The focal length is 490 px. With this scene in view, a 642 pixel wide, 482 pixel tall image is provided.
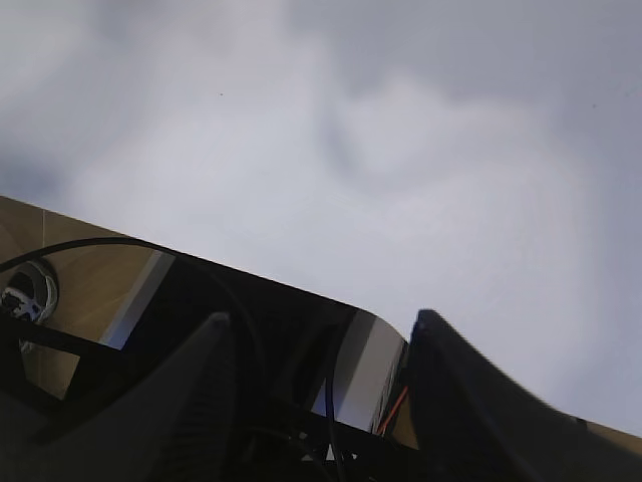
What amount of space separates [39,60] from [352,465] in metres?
0.351

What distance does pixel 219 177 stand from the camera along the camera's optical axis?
29.4 cm

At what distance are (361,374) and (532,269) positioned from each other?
49.3 centimetres

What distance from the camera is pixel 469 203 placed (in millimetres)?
264

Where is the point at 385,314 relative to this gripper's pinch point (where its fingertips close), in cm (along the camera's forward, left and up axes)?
(17.6, -3.9, -3.1)

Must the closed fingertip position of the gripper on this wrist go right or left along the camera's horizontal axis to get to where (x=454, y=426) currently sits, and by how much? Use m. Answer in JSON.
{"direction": "right", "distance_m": 0.024}

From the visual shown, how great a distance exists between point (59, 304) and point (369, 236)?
1.335 m

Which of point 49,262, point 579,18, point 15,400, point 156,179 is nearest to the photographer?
point 579,18

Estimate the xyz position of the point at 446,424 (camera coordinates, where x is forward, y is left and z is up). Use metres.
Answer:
(0.091, -0.023, -0.037)

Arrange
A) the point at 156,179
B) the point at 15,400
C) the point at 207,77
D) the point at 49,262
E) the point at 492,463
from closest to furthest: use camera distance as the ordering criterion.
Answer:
1. the point at 492,463
2. the point at 207,77
3. the point at 156,179
4. the point at 15,400
5. the point at 49,262

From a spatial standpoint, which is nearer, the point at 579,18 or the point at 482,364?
the point at 482,364

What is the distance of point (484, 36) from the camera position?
238mm

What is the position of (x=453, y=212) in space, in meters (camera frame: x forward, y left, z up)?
(0.268, -0.071, 0.005)

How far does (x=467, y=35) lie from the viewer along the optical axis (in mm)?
239

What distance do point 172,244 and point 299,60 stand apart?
0.142 m

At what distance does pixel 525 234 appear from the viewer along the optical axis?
26.3 cm

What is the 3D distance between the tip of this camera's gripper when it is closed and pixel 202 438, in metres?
0.039

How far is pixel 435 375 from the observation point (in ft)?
0.315

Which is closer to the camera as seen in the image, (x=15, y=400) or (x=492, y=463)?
(x=492, y=463)

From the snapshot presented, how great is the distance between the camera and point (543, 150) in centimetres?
24.8

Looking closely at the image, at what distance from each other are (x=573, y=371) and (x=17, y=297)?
4.683 feet

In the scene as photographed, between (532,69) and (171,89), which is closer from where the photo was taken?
(532,69)

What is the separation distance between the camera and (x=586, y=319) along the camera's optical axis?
0.884 ft

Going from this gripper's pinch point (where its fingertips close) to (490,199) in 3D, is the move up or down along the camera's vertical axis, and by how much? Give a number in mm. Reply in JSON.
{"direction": "up", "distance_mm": 37}

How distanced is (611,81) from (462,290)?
5.03 inches

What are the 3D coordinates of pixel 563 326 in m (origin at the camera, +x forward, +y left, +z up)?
(0.273, -0.132, -0.058)

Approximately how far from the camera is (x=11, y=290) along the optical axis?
1320mm
